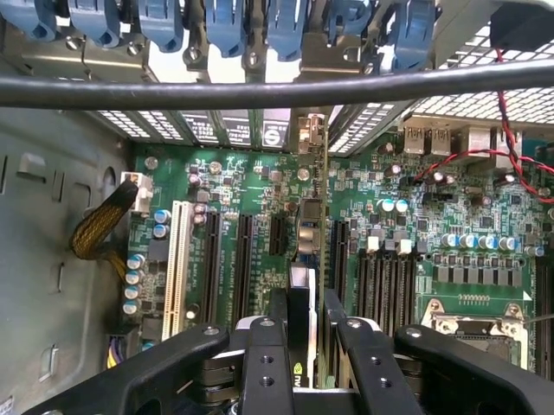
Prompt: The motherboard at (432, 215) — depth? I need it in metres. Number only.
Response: 0.230

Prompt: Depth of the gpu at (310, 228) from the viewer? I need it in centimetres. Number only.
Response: 15.7

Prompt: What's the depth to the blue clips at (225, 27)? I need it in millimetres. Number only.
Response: 105

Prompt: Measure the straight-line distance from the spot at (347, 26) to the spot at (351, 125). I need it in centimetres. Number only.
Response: 5.7

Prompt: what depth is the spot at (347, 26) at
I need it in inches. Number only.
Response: 4.4

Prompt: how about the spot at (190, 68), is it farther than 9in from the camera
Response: no

